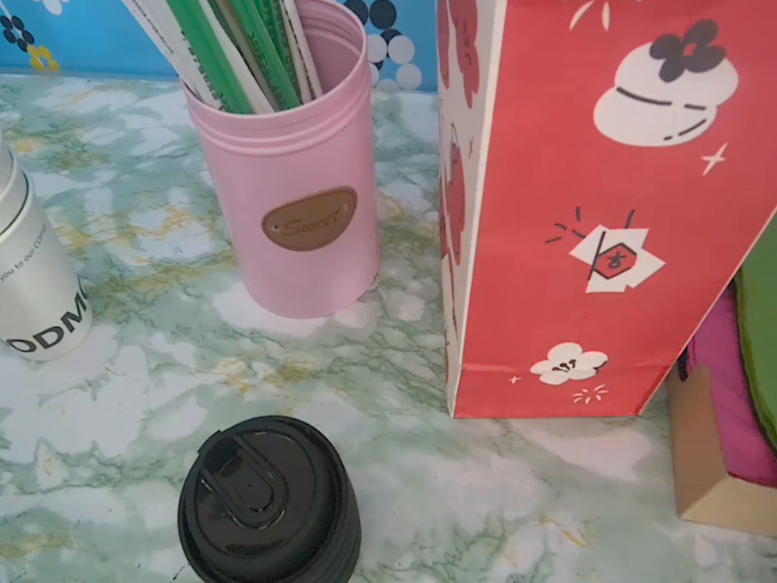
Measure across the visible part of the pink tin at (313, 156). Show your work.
Actual size ≈ 9.4 cm
Edges: (206, 162), (372, 153)
Apparent size = √((372 − 206)² + (162 − 153)²) = 166 px
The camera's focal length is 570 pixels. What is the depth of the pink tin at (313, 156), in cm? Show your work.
Depth = focal length × actual size ÷ apparent size = 570 × 9.4 ÷ 166 = 32.3 cm
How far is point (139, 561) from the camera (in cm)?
33.5
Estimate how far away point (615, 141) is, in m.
0.199
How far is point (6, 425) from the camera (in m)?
0.396
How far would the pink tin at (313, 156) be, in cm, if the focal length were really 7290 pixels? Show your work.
Depth = focal length × actual size ÷ apparent size = 7290 × 9.4 ÷ 166 = 412.8 cm
